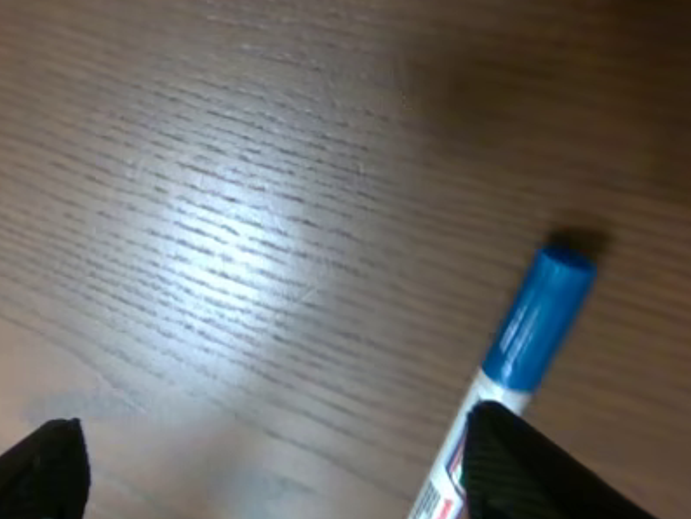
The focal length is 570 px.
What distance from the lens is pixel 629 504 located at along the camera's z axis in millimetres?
68

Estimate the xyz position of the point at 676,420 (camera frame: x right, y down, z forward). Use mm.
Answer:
(89, 44, 170)

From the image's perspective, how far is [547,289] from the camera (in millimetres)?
149

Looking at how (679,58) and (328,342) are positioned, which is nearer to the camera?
(679,58)

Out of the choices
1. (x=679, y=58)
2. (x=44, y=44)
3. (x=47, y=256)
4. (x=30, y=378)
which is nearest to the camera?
(x=679, y=58)

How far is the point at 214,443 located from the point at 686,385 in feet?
0.499

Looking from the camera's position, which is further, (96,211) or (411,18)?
(96,211)

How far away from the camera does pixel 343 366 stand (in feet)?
0.611

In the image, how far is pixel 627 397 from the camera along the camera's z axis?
170 millimetres

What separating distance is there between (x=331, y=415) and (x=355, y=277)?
2.10 inches

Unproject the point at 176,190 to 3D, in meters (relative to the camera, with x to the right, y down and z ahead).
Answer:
(-0.054, -0.022, 0.174)

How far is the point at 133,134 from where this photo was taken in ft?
0.556

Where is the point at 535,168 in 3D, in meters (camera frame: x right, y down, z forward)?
(0.047, -0.023, 0.151)

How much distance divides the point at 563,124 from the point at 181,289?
0.407 feet

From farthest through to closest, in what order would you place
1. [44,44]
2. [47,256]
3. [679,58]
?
[47,256], [44,44], [679,58]

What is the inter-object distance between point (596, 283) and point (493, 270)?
0.025 m

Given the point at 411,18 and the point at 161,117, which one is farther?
the point at 161,117

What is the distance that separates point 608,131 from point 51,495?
140 mm

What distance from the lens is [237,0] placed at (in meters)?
0.148

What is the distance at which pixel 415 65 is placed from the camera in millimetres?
146

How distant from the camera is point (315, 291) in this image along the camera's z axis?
0.178 meters

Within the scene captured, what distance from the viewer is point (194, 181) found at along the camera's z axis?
0.172 meters

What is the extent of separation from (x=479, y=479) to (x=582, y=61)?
9.9 centimetres
